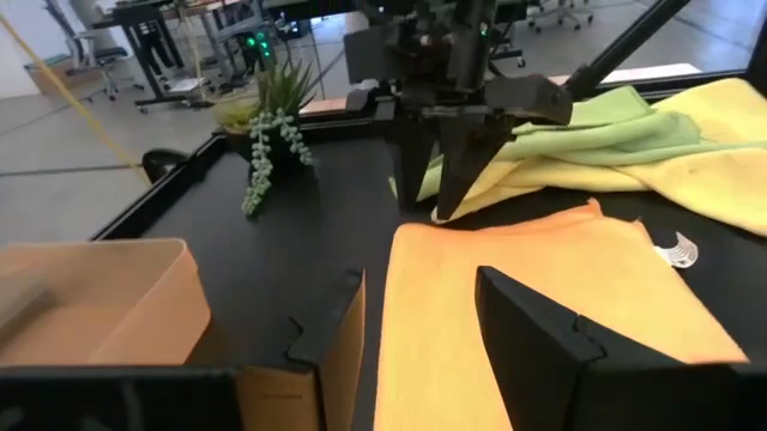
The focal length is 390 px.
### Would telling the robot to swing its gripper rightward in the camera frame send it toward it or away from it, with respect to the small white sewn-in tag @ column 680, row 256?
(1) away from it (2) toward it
(2) toward it

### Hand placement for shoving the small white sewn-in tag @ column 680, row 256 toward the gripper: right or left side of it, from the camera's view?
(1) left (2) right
(2) right

